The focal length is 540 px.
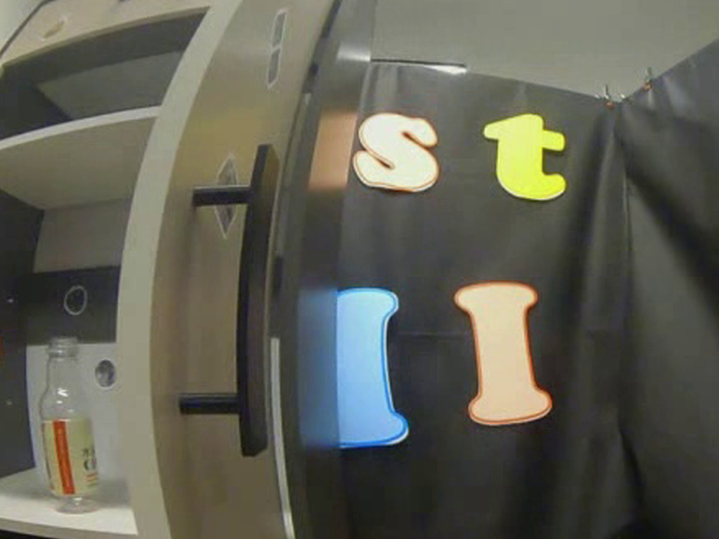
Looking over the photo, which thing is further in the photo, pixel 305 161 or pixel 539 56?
pixel 539 56

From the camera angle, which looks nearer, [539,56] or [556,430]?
[556,430]

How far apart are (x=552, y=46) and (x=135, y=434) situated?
157.9 cm

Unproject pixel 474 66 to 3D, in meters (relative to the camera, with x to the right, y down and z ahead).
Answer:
(0.260, -0.661, 1.362)

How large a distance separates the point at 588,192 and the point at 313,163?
87.2 centimetres

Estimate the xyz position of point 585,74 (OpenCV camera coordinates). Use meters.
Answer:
(0.592, -0.692, 1.362)

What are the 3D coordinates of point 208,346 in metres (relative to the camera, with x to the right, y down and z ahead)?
(-0.080, 0.039, 0.260)

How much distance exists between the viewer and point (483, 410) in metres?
0.91

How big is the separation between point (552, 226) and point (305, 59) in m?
0.79

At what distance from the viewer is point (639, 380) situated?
0.91m

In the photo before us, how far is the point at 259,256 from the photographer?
0.760ft

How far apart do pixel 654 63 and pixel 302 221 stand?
1339mm

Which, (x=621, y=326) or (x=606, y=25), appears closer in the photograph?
(x=621, y=326)

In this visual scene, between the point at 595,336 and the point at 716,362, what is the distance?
0.29m

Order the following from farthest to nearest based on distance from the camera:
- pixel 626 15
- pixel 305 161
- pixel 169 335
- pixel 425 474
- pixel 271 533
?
1. pixel 626 15
2. pixel 425 474
3. pixel 305 161
4. pixel 271 533
5. pixel 169 335

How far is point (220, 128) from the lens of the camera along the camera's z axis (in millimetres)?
258

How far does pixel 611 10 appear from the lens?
1358 millimetres

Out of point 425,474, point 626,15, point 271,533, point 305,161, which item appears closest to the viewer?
point 271,533

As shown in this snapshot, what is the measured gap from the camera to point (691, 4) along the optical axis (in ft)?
3.90

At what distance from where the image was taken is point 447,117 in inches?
45.90

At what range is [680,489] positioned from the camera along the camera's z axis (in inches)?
28.51

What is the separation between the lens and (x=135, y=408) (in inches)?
7.24

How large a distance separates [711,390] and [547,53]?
118.5 cm
